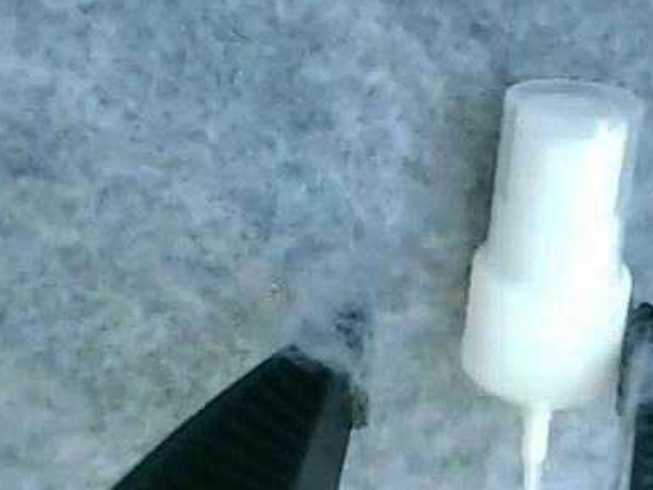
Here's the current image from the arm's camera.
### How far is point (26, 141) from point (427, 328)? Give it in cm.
Around 6.8 centimeters.

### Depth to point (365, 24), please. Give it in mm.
Around 101 millimeters.

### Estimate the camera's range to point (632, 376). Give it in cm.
Around 10.2 centimeters.

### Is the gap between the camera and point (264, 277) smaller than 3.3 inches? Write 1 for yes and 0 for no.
0

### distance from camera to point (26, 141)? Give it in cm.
Around 11.7 centimeters.

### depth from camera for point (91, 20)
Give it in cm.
Around 10.6 centimeters.

